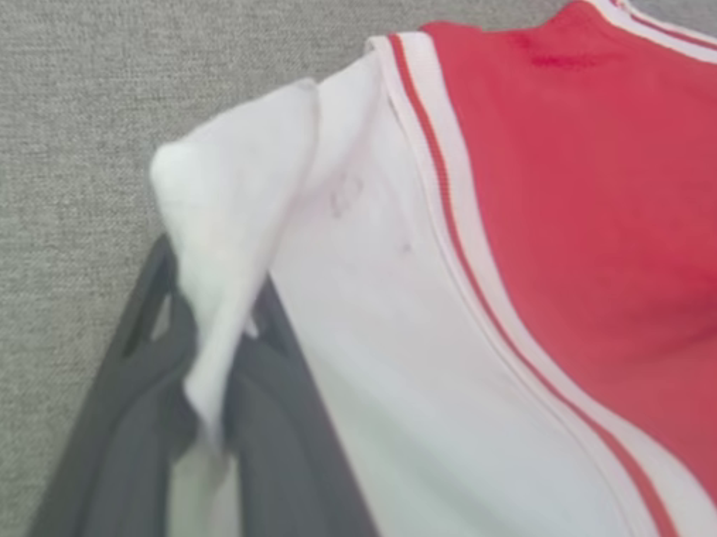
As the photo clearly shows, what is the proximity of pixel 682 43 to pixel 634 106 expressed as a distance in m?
0.041

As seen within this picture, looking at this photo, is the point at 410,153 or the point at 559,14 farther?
the point at 559,14

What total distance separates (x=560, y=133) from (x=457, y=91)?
0.031m

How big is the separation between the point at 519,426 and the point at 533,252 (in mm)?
45

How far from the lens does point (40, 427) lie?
0.136m

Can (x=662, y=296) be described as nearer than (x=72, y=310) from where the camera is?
No

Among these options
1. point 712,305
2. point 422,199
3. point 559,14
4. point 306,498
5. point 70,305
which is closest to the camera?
point 306,498

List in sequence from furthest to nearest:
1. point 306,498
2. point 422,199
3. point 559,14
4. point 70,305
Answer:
point 559,14
point 422,199
point 70,305
point 306,498

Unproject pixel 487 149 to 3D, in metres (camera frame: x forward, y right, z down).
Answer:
(0.186, 0.033, -0.031)

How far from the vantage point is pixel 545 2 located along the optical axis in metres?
0.227

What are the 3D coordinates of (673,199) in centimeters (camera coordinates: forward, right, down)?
(20.1, 8.3, -1.9)

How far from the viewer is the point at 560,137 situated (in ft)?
0.647

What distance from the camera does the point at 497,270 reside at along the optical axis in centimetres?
17.6

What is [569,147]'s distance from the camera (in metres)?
0.196

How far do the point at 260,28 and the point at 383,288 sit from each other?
8.3 cm

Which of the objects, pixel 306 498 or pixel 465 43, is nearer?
pixel 306 498

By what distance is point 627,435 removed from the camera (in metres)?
0.166

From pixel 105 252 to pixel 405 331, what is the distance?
70 millimetres

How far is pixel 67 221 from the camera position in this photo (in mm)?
151

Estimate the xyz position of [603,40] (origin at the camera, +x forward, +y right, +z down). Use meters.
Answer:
(0.219, 0.073, -0.069)

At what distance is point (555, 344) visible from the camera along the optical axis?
17.5cm

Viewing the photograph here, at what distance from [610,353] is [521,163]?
0.168 ft

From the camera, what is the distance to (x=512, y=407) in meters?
0.160
